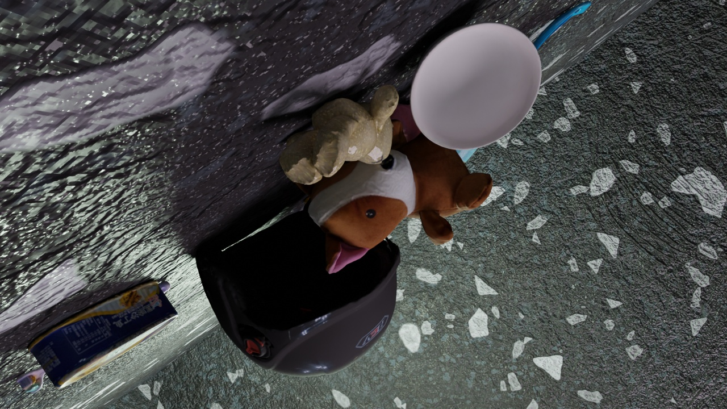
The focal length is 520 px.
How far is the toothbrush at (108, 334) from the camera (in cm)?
60.7
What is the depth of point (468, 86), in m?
0.446
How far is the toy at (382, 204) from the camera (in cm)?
53.2
